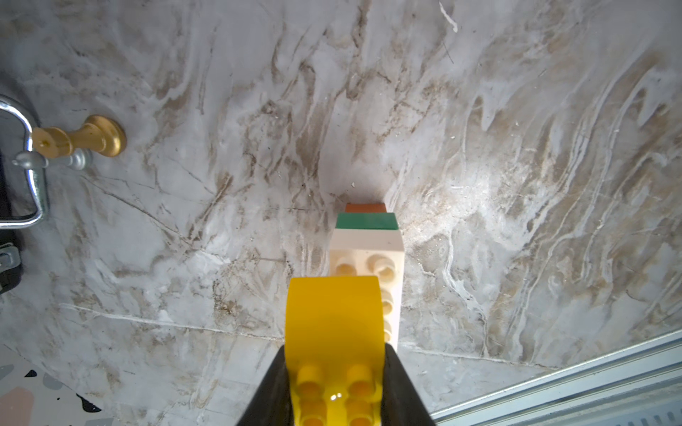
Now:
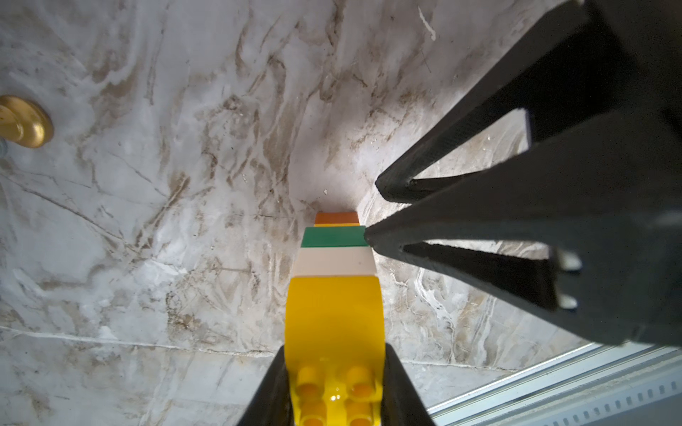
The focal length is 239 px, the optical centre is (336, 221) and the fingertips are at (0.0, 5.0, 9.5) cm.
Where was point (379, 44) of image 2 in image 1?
[402, 42]
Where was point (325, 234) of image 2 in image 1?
[355, 217]
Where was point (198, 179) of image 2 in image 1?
[239, 177]
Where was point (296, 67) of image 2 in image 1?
[324, 71]
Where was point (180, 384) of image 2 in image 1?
[224, 365]
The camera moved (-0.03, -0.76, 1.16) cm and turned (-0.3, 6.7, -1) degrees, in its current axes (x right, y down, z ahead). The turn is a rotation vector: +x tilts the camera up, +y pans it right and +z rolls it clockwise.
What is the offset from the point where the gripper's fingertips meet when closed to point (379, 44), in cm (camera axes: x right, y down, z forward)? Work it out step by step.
Match in image 1: (402, 42)
Lens distortion: small
Without the rotation = (402, 42) rotated by (0.3, -6.7, 1) degrees = (376, 46)
Disparity in x = 376 − 379 = -3 px, too small to triangulate
Estimated depth ≈ 14.1 cm
Right of the camera ≈ 2.5 cm
Down from the camera ≈ -9.7 cm
From the fingertips = (right, down, depth) − fingertips = (2.5, -9.7, 14.1) − (0.0, 5.0, 9.5) = (2.5, -14.7, 4.6) cm
Between the fingers? no
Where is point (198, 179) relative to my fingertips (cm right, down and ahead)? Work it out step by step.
Match in image 1: (239, 177)
Lens distortion: small
Without the rotation = (239, 177) rotated by (0.3, -6.7, 1) degrees = (205, 171)
Disparity in y = 171 − 179 = -8 px, too small to triangulate
Estimated depth ≈ 17.4 cm
Right of the camera ≈ -10.1 cm
Down from the camera ≈ -2.8 cm
From the fingertips = (right, down, depth) − fingertips = (-10.1, -2.8, 17.4) − (0.0, 5.0, 9.5) = (-10.1, -7.8, 7.9) cm
Between the fingers? no
